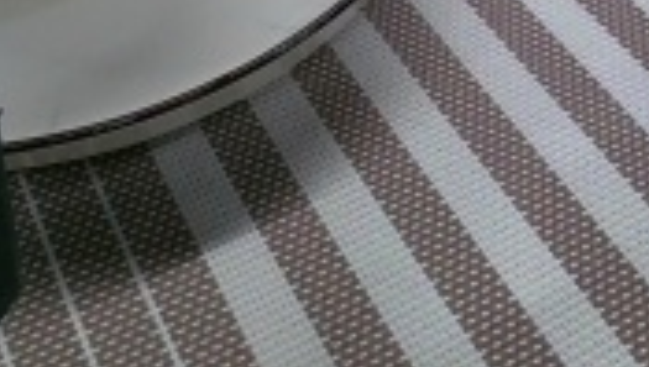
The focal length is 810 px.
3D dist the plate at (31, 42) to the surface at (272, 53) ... 68 millimetres
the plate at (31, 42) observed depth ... 174 millimetres
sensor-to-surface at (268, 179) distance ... 159 millimetres
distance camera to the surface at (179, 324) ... 143 millimetres
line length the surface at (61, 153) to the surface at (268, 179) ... 42 millimetres
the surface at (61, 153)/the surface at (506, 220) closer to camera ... the surface at (61, 153)
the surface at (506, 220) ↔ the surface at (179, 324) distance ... 63 millimetres
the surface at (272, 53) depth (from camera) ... 133 millimetres
